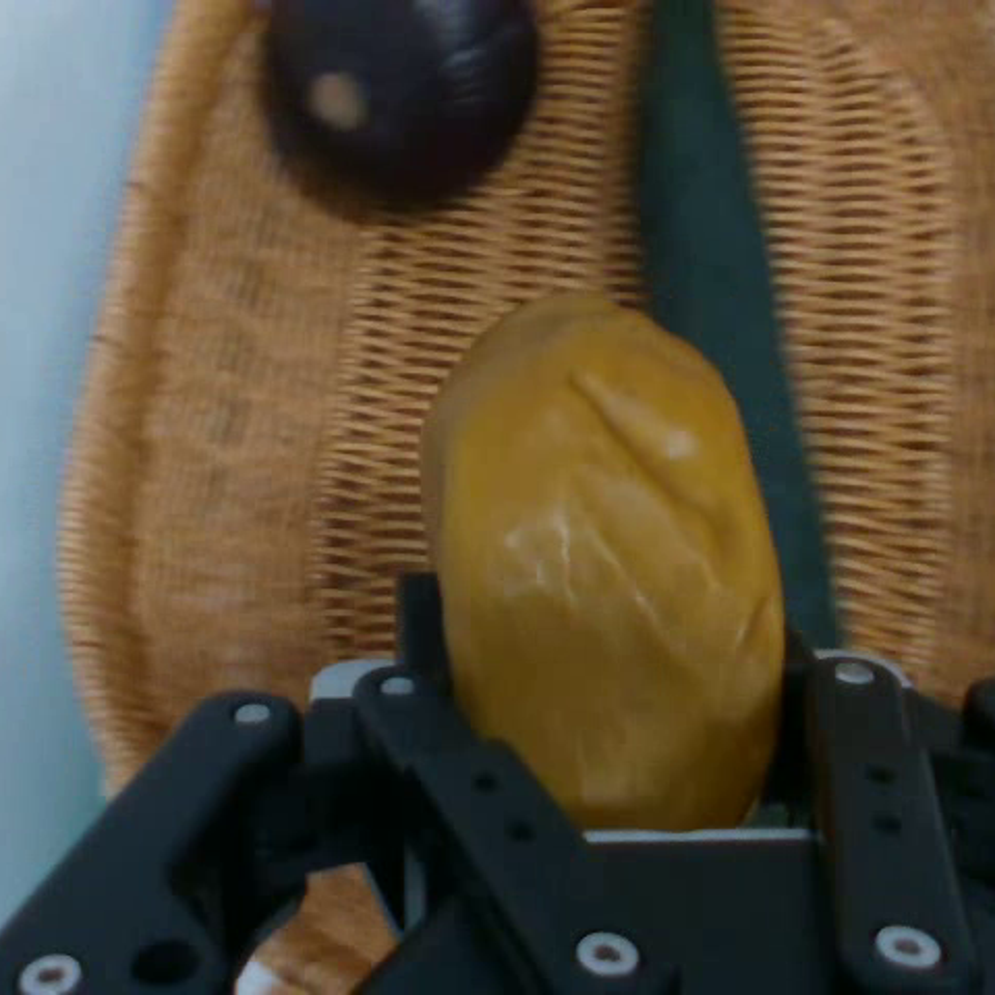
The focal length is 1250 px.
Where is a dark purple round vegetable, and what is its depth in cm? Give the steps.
Pixel: (396, 86)
Endpoints: (264, 106), (529, 106)
Apparent size = 529 - 264 = 265 px
Physical size ≈ 7.7 cm
Depth = focal length × physical size / apparent size = 1250 × 7.7 / 265 = 36.3 cm
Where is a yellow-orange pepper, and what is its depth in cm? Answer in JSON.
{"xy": [610, 560], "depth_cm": 15.1}
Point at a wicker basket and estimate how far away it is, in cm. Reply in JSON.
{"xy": [249, 434], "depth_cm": 36.9}
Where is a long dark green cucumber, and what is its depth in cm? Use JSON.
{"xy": [716, 229], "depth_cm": 33.0}
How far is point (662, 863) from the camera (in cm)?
11.5
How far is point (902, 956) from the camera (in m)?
0.094
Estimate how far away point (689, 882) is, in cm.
11.2
